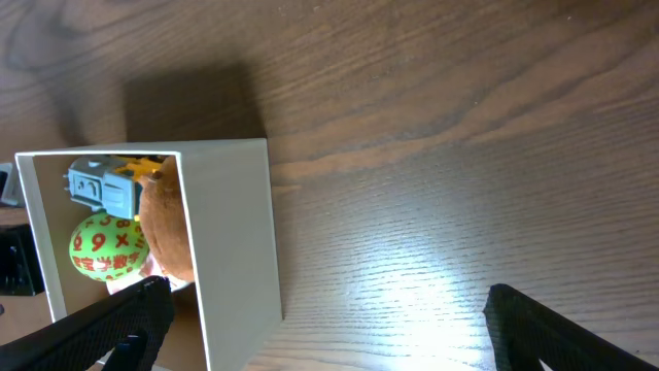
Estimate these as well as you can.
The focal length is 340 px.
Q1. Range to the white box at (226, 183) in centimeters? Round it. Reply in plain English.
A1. 25 cm.

